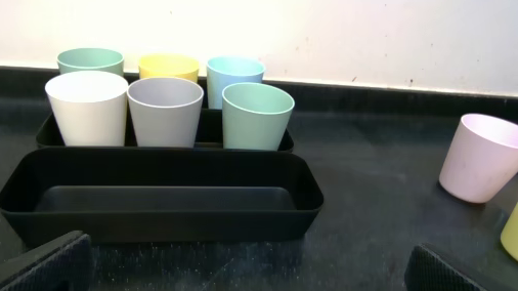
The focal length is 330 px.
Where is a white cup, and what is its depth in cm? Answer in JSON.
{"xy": [86, 92], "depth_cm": 34.5}
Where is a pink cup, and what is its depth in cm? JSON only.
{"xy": [495, 146], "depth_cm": 33.2}
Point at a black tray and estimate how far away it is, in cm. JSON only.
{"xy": [127, 195], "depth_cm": 32.4}
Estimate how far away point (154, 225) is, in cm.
25.9
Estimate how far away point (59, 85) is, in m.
0.330
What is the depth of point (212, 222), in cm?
26.5
